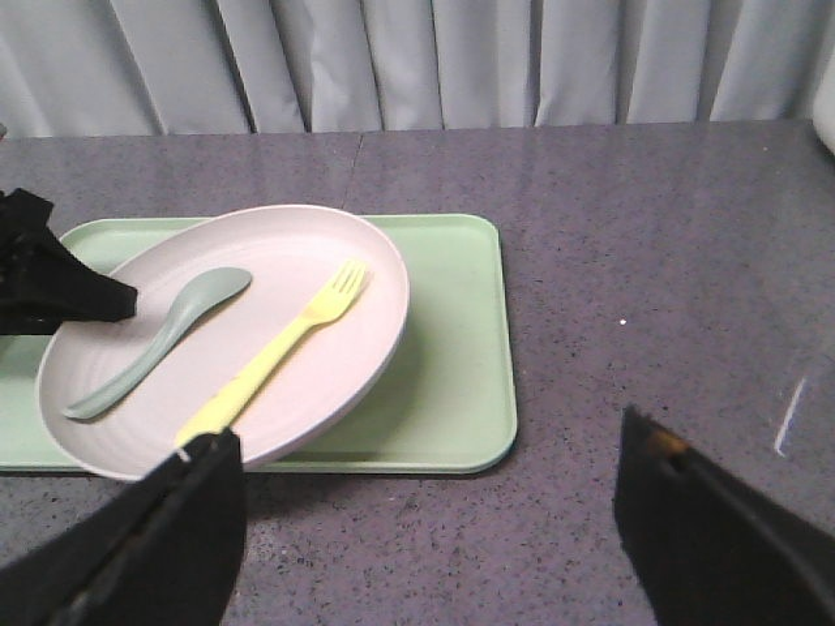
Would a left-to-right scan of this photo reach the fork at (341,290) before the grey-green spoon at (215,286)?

no

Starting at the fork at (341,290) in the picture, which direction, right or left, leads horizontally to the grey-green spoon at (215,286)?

left

